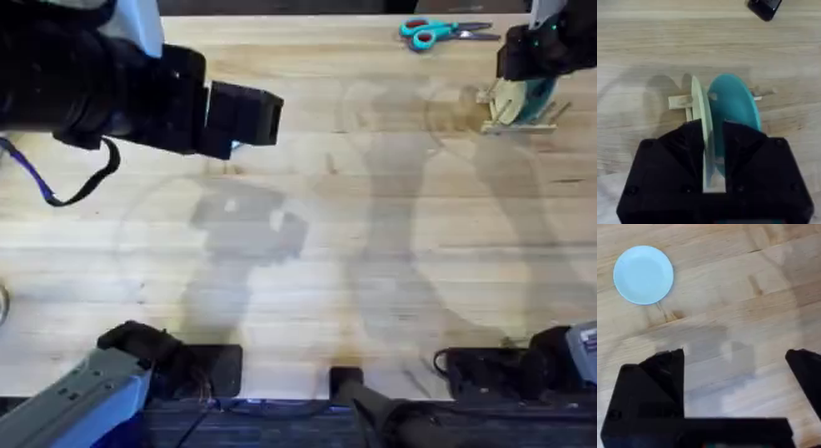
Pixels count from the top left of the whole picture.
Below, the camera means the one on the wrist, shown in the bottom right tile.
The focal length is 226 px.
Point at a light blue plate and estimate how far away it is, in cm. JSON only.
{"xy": [643, 275], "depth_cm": 44.0}
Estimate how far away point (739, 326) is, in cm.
45.1
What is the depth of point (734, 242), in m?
0.456
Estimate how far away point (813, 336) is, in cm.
45.8
